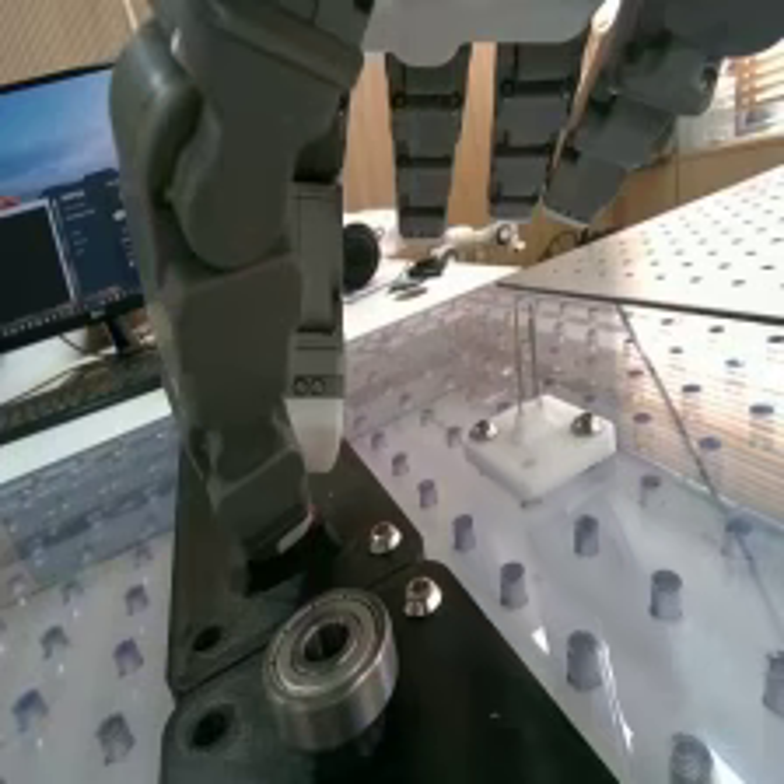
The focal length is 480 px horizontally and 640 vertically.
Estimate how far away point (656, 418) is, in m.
0.170
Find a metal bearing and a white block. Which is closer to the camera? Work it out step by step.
Metal bearing: at (334, 666), depth ≈ 8.1 cm
White block: at (544, 449), depth ≈ 15.7 cm
Compare the depths: 8.1 < 15.7
Closer to the camera: metal bearing
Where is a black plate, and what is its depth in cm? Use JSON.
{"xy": [470, 701], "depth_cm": 8.8}
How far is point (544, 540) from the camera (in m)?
0.134
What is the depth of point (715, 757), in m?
0.079
